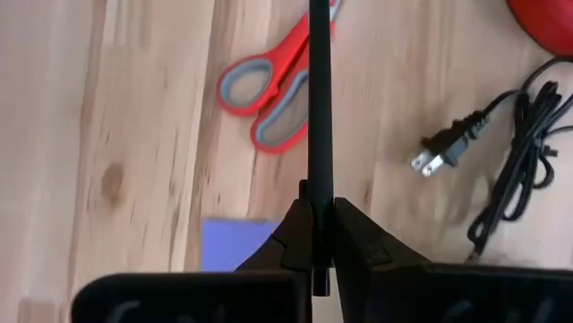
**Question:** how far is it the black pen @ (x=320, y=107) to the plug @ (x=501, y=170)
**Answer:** 15.5 centimeters.

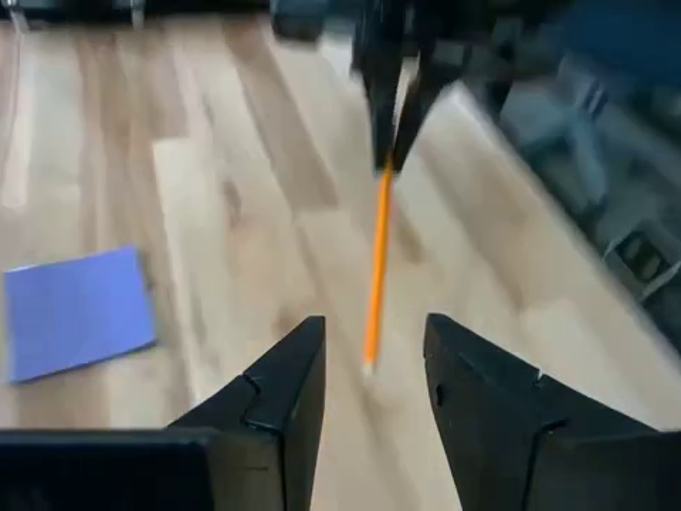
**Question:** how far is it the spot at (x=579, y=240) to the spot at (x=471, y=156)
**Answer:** 12.0 centimeters.

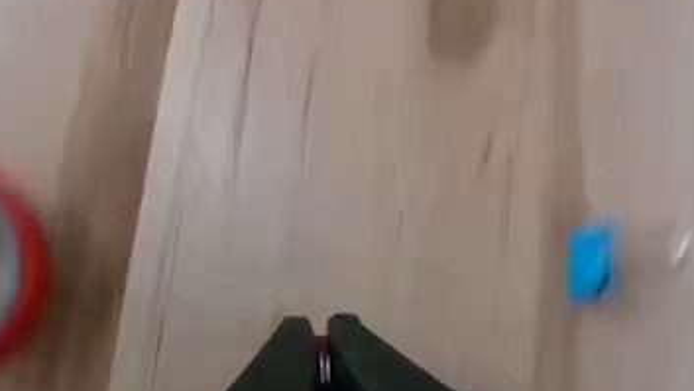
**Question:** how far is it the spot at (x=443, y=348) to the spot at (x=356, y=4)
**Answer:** 7.8 centimeters.

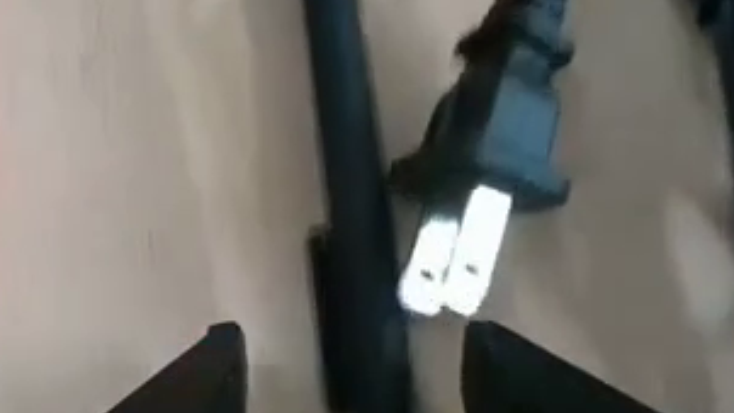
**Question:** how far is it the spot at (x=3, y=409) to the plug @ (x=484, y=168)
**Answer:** 8.4 centimeters.

